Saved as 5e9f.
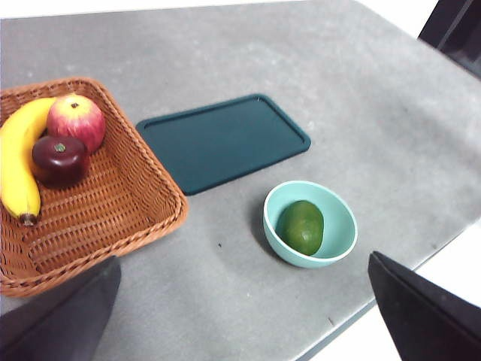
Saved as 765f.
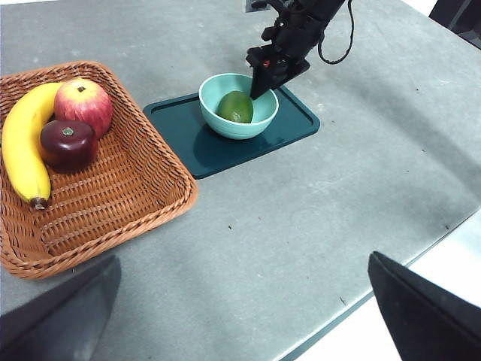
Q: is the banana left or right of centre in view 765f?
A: left
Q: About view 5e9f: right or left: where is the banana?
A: left
